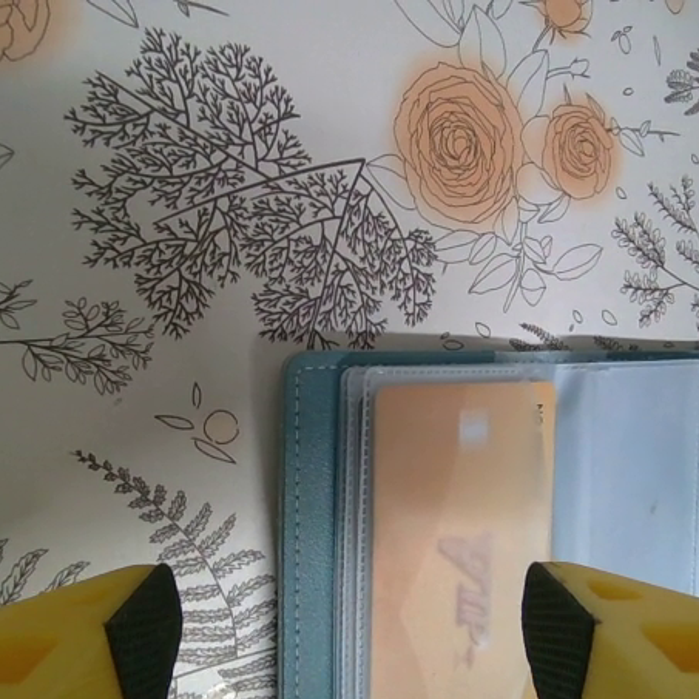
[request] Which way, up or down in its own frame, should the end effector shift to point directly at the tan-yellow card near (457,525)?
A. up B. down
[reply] B.
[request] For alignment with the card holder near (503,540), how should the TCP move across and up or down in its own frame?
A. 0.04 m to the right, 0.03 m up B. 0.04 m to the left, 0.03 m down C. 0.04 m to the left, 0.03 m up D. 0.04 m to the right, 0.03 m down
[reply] D.
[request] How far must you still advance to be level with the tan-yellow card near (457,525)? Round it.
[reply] 0.04 m
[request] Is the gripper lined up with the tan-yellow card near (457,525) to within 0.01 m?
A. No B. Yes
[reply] A.
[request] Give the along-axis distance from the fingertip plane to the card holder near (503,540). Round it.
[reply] 0.04 m
